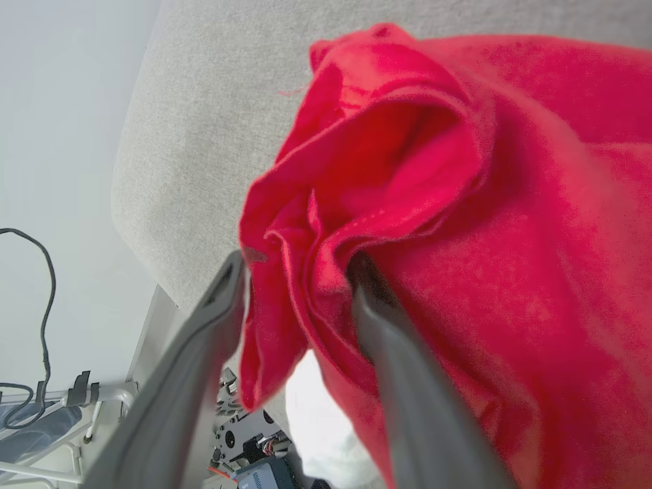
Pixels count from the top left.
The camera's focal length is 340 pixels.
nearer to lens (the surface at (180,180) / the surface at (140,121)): surface at (180,180)
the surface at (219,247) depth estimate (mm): 237
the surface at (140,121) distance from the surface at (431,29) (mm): 365
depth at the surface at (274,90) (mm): 211
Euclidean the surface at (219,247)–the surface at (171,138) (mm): 145
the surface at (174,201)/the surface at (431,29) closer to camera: surface at (431,29)
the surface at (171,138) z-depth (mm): 308
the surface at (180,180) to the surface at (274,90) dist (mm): 128
